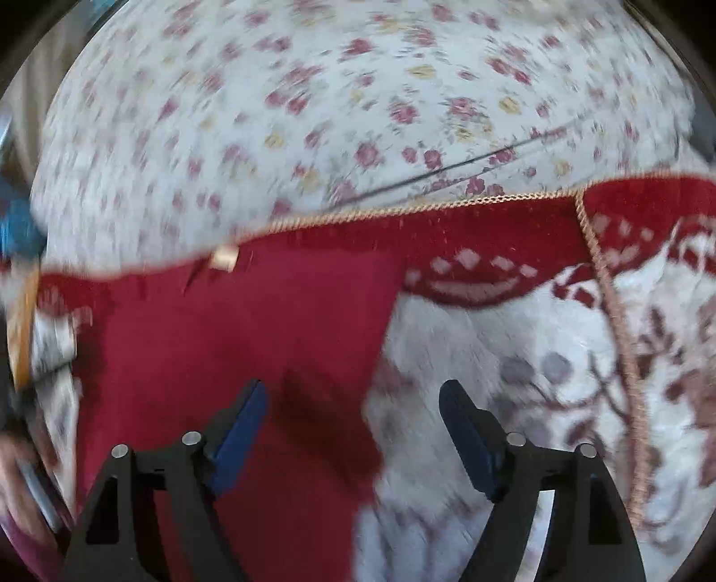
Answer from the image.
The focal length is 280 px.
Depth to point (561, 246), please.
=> 21.2 centimetres
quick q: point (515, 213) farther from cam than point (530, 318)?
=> Yes
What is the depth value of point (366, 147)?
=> 24.7 centimetres
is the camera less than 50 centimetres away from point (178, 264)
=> Yes
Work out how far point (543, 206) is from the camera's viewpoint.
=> 23.5 centimetres
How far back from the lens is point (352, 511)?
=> 12.4 centimetres
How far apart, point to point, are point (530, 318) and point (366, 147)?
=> 22.2 centimetres
